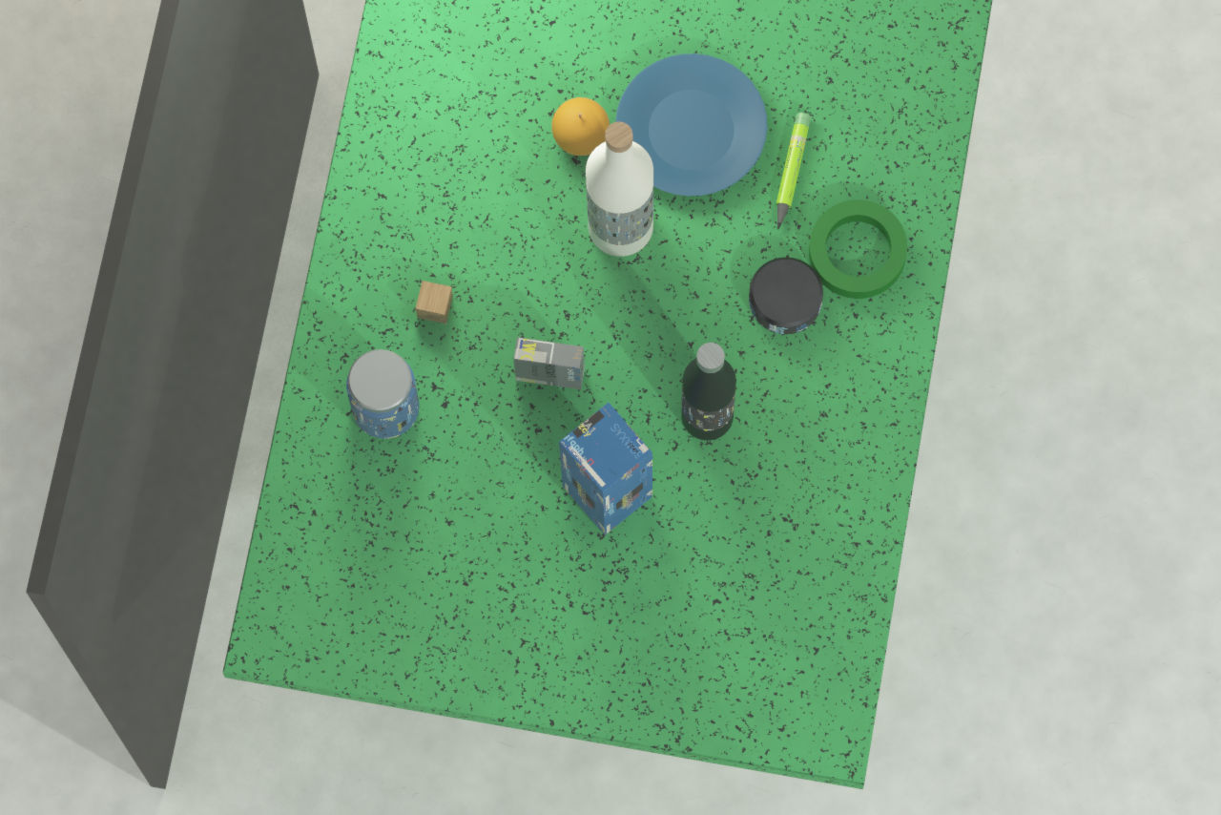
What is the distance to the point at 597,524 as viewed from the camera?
4.407 meters

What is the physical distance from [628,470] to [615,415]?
0.064 metres

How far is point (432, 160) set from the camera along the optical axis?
14.921 feet

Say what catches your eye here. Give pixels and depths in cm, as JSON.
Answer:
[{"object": "marker", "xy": [792, 165], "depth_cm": 452.4}, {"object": "box", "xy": [548, 363], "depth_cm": 438.9}]

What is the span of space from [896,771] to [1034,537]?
1.223 feet

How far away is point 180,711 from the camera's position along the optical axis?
16.911 ft

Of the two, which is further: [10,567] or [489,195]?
[10,567]

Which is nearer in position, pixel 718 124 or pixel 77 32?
pixel 718 124

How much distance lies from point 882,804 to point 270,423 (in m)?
0.976

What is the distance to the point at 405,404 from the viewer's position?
4366 mm

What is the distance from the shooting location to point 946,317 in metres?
5.315

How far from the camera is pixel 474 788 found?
5135mm

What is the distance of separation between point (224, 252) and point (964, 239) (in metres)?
1.080

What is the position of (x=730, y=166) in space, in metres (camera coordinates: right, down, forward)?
(0.140, -0.281, 4.530)

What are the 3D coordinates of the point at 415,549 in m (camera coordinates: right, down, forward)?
(-0.222, 0.161, 4.415)

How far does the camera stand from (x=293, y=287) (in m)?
5.335

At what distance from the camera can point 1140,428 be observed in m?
5.268
